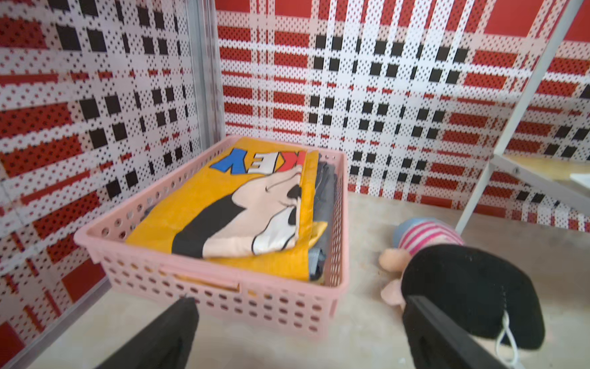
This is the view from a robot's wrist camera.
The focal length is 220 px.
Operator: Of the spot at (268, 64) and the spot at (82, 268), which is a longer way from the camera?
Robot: spot at (268, 64)
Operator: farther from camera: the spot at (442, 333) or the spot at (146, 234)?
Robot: spot at (146, 234)
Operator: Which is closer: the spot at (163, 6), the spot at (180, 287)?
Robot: spot at (180, 287)
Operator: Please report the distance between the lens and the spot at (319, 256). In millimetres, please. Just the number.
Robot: 247
